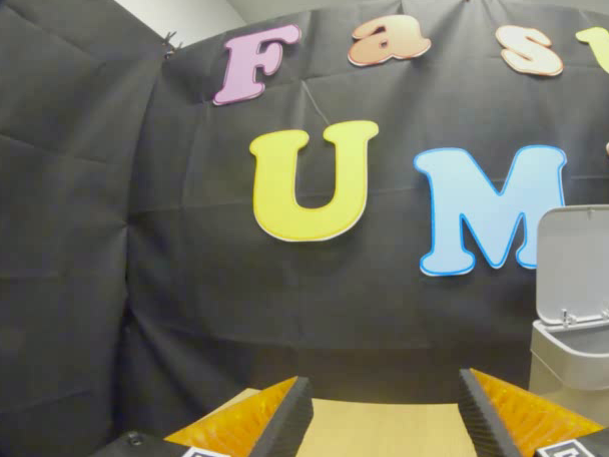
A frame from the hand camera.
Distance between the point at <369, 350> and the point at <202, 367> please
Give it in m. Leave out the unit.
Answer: 0.531
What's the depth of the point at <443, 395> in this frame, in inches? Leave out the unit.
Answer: 25.5
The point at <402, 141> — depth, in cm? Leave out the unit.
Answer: 74.1
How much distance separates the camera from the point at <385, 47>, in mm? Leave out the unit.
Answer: 804
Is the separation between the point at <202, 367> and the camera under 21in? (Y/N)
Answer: N
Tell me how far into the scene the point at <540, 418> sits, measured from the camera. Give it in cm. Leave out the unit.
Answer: 6.9
